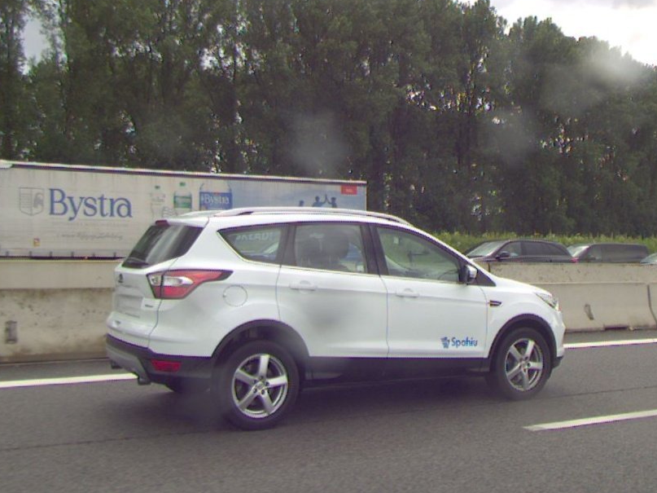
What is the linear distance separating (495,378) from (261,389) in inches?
129

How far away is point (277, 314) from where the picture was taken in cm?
631

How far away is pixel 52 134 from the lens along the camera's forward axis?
264ft

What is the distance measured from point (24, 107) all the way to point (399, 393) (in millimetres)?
77535

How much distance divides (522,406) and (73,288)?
396cm

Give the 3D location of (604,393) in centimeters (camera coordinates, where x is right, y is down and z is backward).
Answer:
(269, 137, -773)

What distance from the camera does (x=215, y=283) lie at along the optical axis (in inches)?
239

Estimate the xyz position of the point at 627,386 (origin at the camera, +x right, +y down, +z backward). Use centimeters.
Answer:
(306, 138, -811)

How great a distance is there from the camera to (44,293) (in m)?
5.51

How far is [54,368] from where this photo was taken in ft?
18.1

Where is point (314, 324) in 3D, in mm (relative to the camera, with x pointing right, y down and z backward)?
(-104, 605, -6456)

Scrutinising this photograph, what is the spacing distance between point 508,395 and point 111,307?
12.6 ft

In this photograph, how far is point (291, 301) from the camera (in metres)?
6.38

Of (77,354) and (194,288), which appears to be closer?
(77,354)

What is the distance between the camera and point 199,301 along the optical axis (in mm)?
5999

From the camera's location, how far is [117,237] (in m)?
6.50

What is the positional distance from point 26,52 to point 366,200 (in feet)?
182

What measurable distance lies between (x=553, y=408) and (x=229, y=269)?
314 centimetres

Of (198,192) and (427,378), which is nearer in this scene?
(427,378)

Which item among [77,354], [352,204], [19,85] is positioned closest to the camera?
[77,354]

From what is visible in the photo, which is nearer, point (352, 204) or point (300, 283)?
point (300, 283)

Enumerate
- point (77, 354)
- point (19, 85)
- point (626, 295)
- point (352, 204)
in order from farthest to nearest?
1. point (19, 85)
2. point (352, 204)
3. point (626, 295)
4. point (77, 354)

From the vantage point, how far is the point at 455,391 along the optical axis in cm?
771
